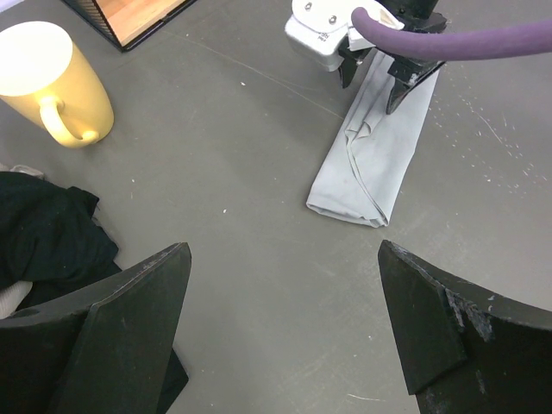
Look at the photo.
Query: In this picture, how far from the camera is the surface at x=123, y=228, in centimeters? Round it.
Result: 34cm.
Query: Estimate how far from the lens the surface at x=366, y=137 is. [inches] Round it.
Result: 15in.
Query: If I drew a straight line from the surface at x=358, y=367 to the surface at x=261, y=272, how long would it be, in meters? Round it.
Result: 0.12m.
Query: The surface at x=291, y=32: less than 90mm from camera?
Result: Nope.
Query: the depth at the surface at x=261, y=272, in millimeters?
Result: 326mm.
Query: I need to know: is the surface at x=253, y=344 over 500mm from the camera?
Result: Nope.
